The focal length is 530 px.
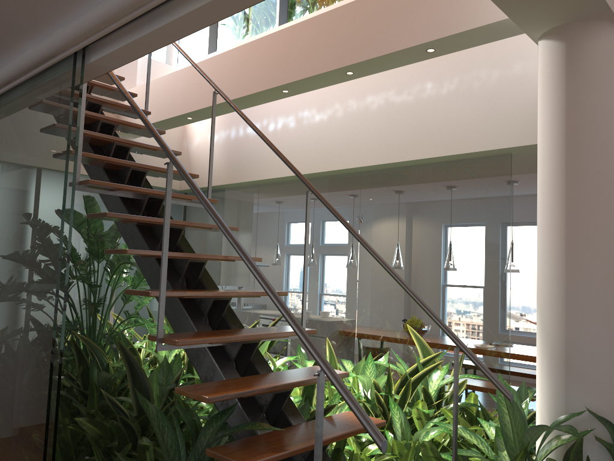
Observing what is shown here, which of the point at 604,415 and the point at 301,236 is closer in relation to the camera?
the point at 604,415

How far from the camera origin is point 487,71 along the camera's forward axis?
342cm

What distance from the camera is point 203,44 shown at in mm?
7509

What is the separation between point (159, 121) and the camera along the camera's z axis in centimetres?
463

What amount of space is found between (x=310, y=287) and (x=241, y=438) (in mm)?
2506

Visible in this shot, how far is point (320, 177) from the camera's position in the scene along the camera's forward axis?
4.52m

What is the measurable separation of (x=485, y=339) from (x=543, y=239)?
129cm

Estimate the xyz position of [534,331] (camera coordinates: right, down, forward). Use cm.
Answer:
(331, 147, 773)

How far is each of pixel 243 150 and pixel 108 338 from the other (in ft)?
7.28

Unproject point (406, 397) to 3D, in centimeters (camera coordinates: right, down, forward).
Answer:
(49, 81, 260)

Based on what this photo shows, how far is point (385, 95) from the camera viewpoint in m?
3.95

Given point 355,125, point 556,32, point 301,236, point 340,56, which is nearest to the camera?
point 556,32

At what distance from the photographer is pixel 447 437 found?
2.52 m

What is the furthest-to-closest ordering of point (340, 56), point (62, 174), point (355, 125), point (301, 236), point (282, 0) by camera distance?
point (282, 0), point (301, 236), point (355, 125), point (340, 56), point (62, 174)

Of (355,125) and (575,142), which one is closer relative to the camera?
(575,142)

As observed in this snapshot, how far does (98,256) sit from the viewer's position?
3770 millimetres

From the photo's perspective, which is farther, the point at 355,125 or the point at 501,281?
the point at 355,125

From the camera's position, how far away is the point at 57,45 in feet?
6.72

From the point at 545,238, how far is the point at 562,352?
0.49 meters

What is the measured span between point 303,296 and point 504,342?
1.53 meters

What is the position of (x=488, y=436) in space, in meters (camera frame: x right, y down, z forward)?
(0.90, 1.02, 2.63)

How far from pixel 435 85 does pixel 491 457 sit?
2.44 m

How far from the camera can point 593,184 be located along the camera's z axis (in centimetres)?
222
